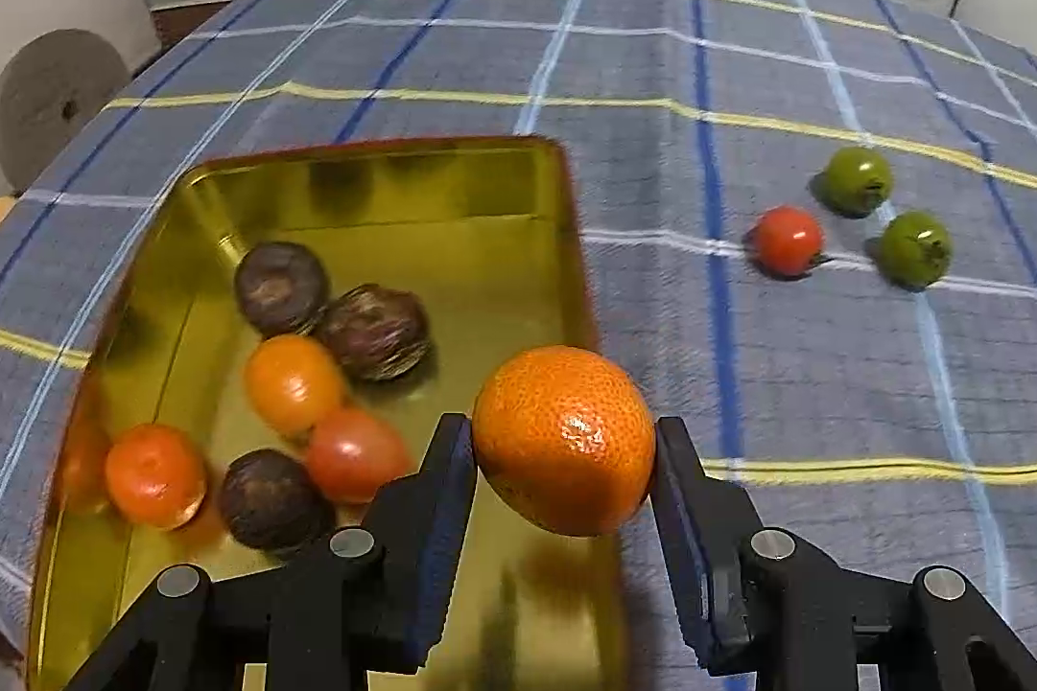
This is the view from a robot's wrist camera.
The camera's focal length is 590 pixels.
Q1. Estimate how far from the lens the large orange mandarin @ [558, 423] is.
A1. About 10.4 cm.

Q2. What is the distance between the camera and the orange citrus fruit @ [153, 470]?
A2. I'd estimate 15.4 cm.

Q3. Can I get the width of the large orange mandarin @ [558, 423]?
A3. Approximately 3.4 cm.

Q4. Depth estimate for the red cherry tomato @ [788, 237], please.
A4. 24.0 cm or so.

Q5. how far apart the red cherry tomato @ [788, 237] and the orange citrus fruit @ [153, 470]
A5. Around 26.0 cm.

